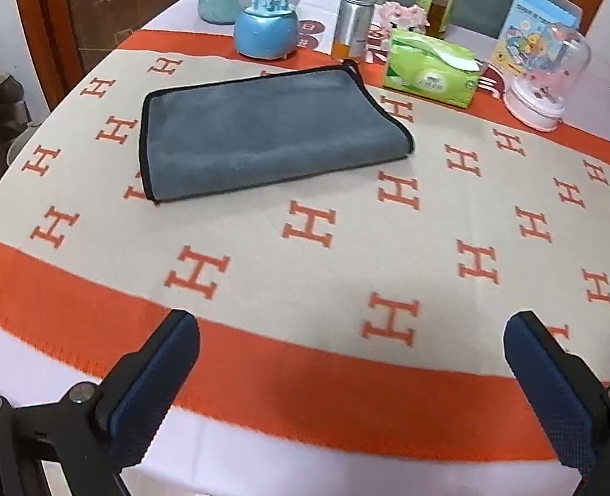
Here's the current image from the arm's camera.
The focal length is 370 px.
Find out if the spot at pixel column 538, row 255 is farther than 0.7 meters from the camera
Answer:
no
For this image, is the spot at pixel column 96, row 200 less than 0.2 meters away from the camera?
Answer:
no
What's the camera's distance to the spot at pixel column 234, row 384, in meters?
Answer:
about 0.276 meters
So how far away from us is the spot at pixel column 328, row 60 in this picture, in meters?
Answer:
about 0.525 meters
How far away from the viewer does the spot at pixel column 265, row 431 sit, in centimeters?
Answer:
about 25.9 centimeters
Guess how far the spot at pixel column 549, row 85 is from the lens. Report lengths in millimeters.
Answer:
about 451 millimeters
